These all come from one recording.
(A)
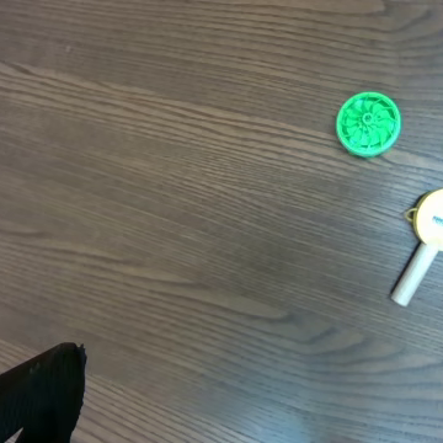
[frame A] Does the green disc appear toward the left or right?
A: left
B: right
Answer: B
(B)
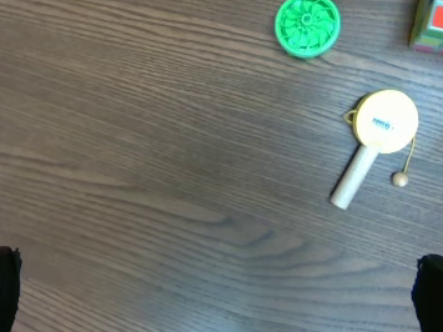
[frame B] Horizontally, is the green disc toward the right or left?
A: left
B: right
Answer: B
